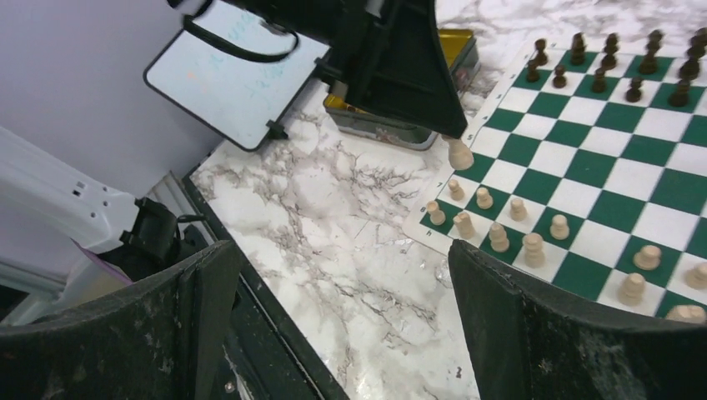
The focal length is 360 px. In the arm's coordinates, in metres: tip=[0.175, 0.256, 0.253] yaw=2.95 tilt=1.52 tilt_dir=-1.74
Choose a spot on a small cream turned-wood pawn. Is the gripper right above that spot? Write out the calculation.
Small cream turned-wood pawn: at (646, 258)
Spot straight below the gripper: (461, 368)
Gap right in the image ≈ 0.167 m
Gap up in the image ≈ 0.064 m
Image right, in the arm's axes = (cos(yaw), sin(yaw)) = (cos(2.95), sin(2.95)) = (-0.982, 0.190)
Image up, in the arm's axes = (-sin(yaw), cos(yaw)) = (-0.190, -0.982)
Move = gap right × image right + gap up × image up = 0.167 × (-0.982, 0.190) + 0.064 × (-0.190, -0.982) = (-0.176, -0.031) m
Goal = tip + move = (0.175, 0.256) + (-0.176, -0.031) = (-0.001, 0.225) m
Length of the move = √((-0.176)² + (-0.031)²) = 0.179 m
Lined up (within 0.02 m)? 0.179 ≥ 0.02, so no
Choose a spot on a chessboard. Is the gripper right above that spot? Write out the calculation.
Chessboard: at (588, 146)
Spot straight below the gripper: (461, 368)
Gap right in the image ≈ 0.172 m
Gap up in the image ≈ 0.200 m
Image right, in the arm's axes = (cos(yaw), sin(yaw)) = (cos(2.95), sin(2.95)) = (-0.982, 0.190)
Image up, in the arm's axes = (-sin(yaw), cos(yaw)) = (-0.190, -0.982)
Move = gap right × image right + gap up × image up = 0.172 × (-0.982, 0.190) + 0.200 × (-0.190, -0.982) = (-0.207, -0.164) m
Goal = tip + move = (0.175, 0.256) + (-0.207, -0.164) = (-0.032, 0.092) m
Length of the move = √((-0.207)² + (-0.164)²) = 0.264 m
Lined up (within 0.02 m)? 0.264 ≥ 0.02, so no
